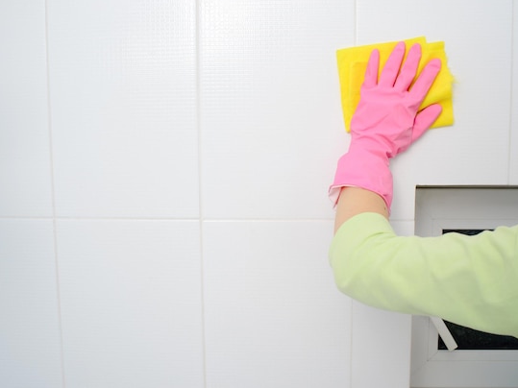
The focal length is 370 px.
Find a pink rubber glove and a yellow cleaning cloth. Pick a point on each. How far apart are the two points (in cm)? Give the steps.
Pink rubber glove: at (385, 121), depth ≈ 58.3 cm
Yellow cleaning cloth: at (359, 66), depth ≈ 60.9 cm
Offset in the image plane ≈ 10.2 cm
Depth offset = 60.9 − 58.3 = 2.6 cm
Total distance = √(offset in the image plane² + depth offset²) = √(10.2² + 2.6²) = 10.5 cm
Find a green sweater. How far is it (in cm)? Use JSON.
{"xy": [485, 275], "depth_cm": 41.0}
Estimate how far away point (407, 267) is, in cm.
43.0
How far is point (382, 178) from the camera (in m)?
0.558
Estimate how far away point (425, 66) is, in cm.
60.9
